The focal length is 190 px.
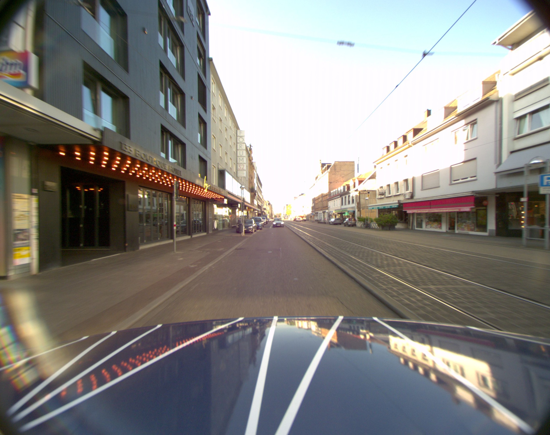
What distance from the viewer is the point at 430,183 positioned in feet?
69.4

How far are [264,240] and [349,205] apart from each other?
3537 centimetres

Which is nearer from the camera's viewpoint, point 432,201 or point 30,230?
point 30,230

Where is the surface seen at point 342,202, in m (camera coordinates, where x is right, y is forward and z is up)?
(16.92, 49.28, 4.46)

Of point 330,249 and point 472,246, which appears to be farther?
point 472,246

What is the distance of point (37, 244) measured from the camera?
5179mm

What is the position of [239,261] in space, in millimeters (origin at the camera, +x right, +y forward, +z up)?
(-1464, 7732, -1667)

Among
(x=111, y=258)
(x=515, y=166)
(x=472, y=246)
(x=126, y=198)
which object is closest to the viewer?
(x=111, y=258)

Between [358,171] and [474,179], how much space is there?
49108mm

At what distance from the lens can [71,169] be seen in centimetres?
601

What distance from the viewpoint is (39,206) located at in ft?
17.1

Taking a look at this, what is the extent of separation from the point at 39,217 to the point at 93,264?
2199 mm

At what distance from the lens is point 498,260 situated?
24.7 ft

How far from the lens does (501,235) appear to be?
46.8ft

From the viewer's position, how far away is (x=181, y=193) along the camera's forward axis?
12785mm

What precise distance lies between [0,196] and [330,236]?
16326mm

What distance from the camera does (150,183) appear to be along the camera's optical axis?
9.81 m

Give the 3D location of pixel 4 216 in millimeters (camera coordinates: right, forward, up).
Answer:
(-6396, 4555, 63)

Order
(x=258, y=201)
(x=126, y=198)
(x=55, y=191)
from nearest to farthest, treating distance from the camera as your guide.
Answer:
(x=55, y=191)
(x=126, y=198)
(x=258, y=201)

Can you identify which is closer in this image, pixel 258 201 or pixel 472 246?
pixel 472 246

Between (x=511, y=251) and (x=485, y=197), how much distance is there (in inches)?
268

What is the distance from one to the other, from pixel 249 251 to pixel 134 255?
5.01 meters

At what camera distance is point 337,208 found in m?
52.5
